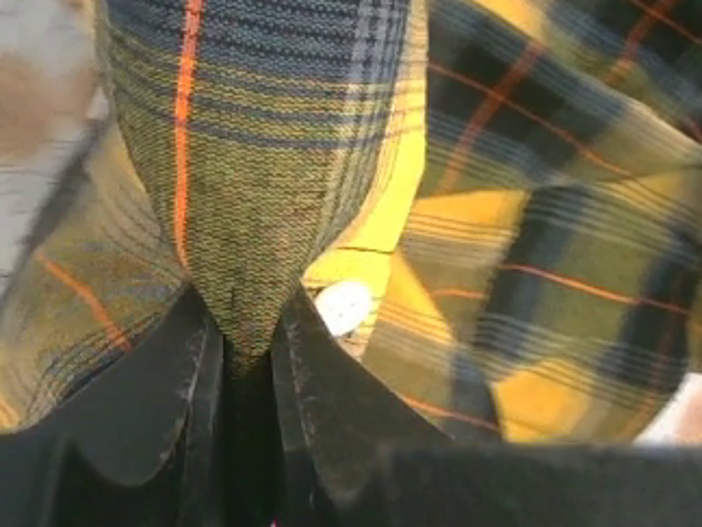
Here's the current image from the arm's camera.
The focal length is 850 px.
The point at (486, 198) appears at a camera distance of 36 cm.
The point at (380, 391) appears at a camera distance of 9 cm.
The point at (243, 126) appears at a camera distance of 11 cm.
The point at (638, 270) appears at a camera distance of 38 cm.
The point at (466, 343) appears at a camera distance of 36 cm.
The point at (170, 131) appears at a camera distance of 11 cm.
